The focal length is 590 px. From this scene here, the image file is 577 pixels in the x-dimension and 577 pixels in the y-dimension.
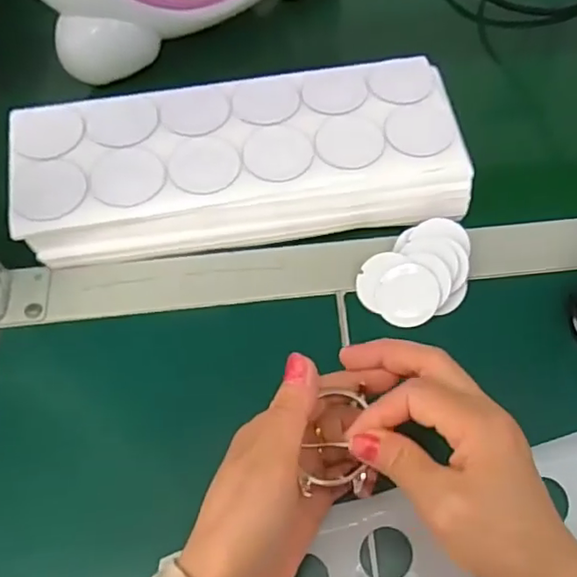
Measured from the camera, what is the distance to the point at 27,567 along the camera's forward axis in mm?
394

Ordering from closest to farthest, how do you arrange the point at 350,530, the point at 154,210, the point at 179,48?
the point at 350,530 < the point at 154,210 < the point at 179,48

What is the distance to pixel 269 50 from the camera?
1.874ft

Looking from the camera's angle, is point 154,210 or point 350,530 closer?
point 350,530

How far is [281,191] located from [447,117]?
0.400 feet

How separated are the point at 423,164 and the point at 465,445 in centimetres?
20.3

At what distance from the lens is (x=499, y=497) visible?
0.722ft

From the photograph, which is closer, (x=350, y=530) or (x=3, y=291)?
(x=350, y=530)

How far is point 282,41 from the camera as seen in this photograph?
1.879ft

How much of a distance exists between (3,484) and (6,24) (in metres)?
0.384

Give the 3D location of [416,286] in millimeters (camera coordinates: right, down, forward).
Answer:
(84, 0, 368)

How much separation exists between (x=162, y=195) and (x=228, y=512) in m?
0.206

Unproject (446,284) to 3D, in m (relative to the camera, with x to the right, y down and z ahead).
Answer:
(0.102, -0.001, 0.363)

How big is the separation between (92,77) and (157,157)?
0.143 m

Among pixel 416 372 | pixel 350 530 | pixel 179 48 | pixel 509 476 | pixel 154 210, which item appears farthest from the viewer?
pixel 179 48

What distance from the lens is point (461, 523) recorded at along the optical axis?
218 mm

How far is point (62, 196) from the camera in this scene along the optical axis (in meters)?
0.381

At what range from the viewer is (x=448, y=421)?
243 mm

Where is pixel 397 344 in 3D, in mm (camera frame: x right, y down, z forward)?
(54, 28, 278)

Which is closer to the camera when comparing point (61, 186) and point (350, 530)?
point (350, 530)

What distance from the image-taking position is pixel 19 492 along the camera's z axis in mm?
406

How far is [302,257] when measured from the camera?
393 millimetres

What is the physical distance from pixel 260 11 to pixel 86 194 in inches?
10.94
